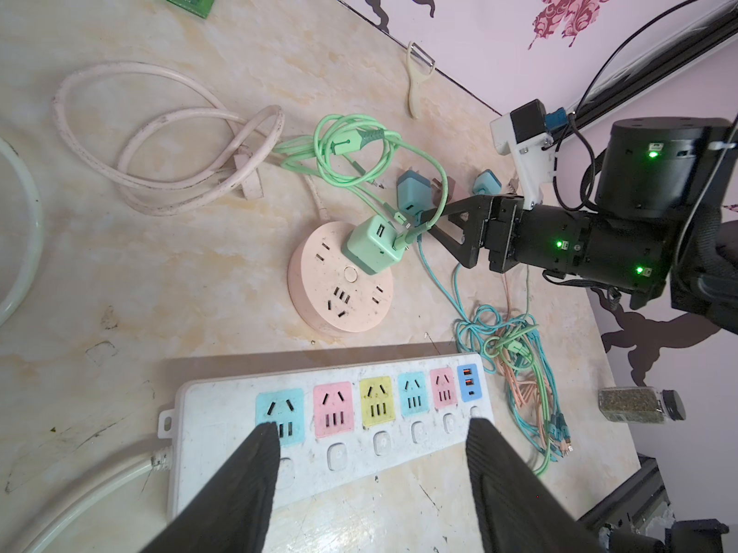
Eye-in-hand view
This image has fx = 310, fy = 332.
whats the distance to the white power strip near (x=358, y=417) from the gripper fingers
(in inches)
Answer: 6.6 inches
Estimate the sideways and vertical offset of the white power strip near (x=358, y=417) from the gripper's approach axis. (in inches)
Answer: 0.3 inches to the left / 5.0 inches down
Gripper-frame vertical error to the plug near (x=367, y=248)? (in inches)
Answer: 0.8 inches down
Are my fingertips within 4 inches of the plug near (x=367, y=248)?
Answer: Nope
